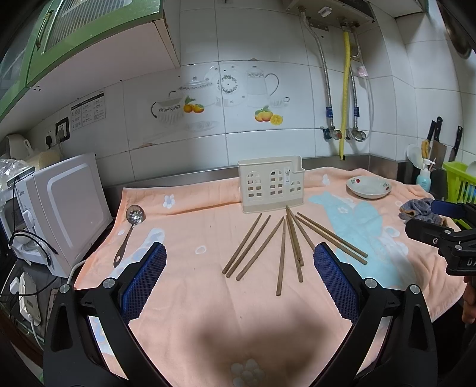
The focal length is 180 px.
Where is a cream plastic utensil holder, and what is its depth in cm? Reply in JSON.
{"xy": [271, 188], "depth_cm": 50.6}
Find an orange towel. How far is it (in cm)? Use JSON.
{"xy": [190, 297], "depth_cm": 25.4}
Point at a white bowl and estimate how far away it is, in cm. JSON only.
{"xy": [368, 187], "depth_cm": 57.7}
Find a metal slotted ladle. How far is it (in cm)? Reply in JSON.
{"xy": [128, 232], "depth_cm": 45.6}
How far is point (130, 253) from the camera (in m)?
0.368
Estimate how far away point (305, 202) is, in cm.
55.8
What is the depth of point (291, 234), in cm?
39.8
